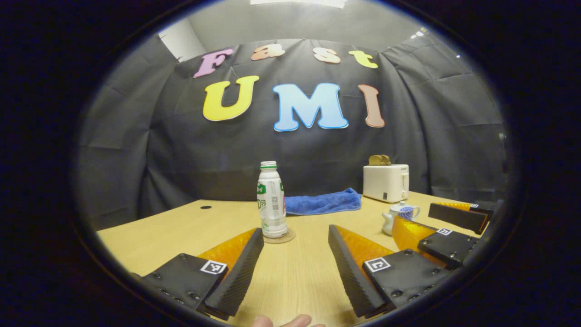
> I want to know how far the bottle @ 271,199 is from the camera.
32.6 cm from the camera.
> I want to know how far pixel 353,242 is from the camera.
10.1 cm from the camera.
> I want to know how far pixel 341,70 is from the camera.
72.4 cm from the camera.
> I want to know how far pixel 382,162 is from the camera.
57.2 cm from the camera.
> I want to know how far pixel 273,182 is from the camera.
33.3 cm from the camera.
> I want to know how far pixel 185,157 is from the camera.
71.7 cm from the camera.
